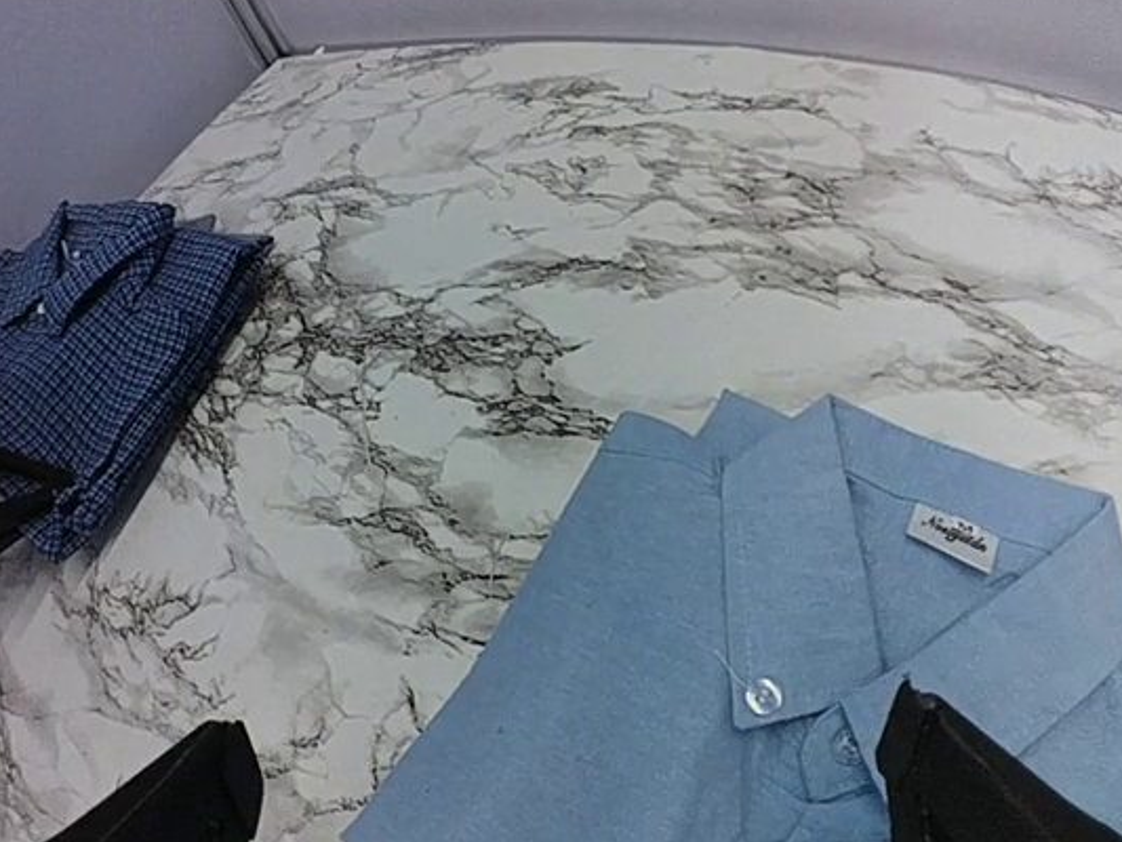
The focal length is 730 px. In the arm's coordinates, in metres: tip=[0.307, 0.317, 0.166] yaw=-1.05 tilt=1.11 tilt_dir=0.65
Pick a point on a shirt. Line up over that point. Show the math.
Shirt: at (657, 739)
Where the gripper would land: (664, 815)
Gap right in the image ~ -0.001 m
Gap up in the image ~ 0.024 m
Image right, in the arm's axes = (cos(yaw), sin(yaw)) = (cos(-1.05), sin(-1.05)) = (0.498, -0.867)
Image up, in the arm's axes = (-sin(yaw), cos(yaw)) = (0.867, 0.498)
Move = gap right * image right + gap up * image up = -0.001 * (0.498, -0.867) + 0.024 * (0.867, 0.498) = (0.020, 0.013) m
Target = tip + move = (0.307, 0.317) + (0.020, 0.013) = (0.327, 0.330) m
Length of the move = sqrt(0.020**2 + 0.013**2) = 0.024 m
Already lined up (within 0.02 m)? 0.024 >= 0.02, so no
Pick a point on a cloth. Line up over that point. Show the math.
Cloth: at (95, 325)
Where the gripper would land: (664, 815)
Gap right in the image ~ -0.319 m
Gap up in the image ~ 0.260 m
Image right, in the arm's axes = (cos(yaw), sin(yaw)) = (cos(-1.05), sin(-1.05)) = (0.498, -0.867)
Image up, in the arm's axes = (-sin(yaw), cos(yaw)) = (0.867, 0.498)
Move = gap right * image right + gap up * image up = -0.319 * (0.498, -0.867) + 0.260 * (0.867, 0.498) = (0.067, 0.406) m
Target = tip + move = (0.307, 0.317) + (0.067, 0.406) = (0.374, 0.723) m
Length of the move = sqrt(0.067**2 + 0.406**2) = 0.411 m
Already lined up (within 0.02 m)? 0.411 >= 0.02, so no
